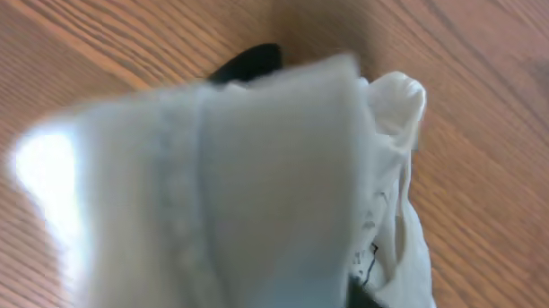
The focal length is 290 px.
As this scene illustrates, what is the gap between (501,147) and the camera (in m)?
0.28

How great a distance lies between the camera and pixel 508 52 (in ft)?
0.96

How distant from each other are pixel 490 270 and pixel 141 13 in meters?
0.39

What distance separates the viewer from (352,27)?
10.54 inches

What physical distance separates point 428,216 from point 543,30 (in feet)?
0.79

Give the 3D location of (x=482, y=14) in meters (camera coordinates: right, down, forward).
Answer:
(0.212, -0.143, 0.293)

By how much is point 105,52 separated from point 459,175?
0.33m

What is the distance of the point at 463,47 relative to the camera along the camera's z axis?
28.6cm

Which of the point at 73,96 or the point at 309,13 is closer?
the point at 73,96

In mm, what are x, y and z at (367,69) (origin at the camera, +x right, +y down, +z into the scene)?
(85, -78, 267)

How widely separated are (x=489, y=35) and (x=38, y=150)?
41.7 cm

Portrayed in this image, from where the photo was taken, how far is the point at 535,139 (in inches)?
11.46

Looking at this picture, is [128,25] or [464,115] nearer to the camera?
[128,25]

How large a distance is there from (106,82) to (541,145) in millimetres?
410

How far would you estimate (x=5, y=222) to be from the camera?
0.666 feet

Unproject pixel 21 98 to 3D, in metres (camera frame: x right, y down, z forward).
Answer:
(-0.185, -0.041, 0.212)

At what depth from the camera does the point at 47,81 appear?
0.22 m

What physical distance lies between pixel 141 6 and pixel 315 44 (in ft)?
0.48

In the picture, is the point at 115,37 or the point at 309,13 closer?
the point at 115,37

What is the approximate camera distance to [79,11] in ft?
0.74

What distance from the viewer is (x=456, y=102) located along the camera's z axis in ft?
0.92
